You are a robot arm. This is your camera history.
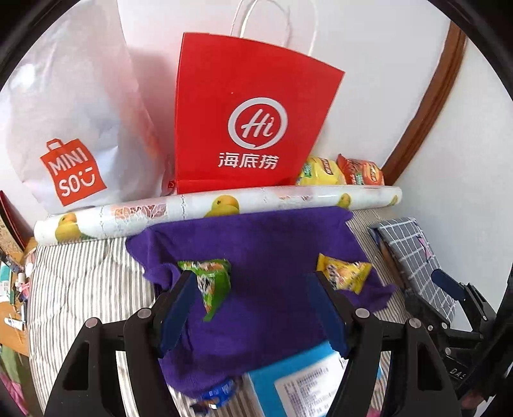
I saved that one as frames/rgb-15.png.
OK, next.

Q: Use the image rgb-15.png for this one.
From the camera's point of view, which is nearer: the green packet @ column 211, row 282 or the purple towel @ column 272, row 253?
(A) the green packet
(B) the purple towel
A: A
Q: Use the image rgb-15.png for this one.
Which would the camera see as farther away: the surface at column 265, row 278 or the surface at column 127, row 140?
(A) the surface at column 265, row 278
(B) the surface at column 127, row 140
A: A
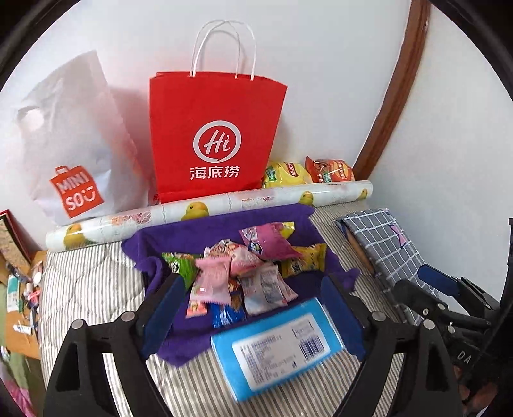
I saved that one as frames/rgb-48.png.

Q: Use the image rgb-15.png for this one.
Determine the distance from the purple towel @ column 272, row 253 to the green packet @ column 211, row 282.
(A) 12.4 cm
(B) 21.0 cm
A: A
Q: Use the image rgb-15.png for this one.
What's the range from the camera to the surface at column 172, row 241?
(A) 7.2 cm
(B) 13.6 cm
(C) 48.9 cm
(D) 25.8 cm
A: D
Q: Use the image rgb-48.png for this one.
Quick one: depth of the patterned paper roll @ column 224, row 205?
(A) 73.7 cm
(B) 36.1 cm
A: B
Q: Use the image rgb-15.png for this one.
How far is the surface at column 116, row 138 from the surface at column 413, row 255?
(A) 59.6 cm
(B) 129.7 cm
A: A
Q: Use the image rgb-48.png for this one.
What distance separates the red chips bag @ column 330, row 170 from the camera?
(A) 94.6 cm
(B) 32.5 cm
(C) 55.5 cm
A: C
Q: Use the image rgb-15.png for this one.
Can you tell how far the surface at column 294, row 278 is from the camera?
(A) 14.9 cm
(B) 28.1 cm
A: B
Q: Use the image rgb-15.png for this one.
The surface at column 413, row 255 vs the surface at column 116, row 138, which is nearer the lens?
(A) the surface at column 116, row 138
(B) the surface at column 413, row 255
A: A
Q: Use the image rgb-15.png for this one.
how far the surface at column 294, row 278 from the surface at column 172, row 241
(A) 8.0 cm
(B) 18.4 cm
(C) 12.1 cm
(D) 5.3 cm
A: B
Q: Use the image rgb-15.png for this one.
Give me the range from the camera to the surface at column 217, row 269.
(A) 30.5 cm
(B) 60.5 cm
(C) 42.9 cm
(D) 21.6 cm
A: D
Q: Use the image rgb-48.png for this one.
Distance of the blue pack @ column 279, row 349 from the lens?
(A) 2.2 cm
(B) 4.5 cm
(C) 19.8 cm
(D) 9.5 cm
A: C
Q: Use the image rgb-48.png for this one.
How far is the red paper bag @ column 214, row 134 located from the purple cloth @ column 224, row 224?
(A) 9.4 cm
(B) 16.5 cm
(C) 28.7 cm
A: B
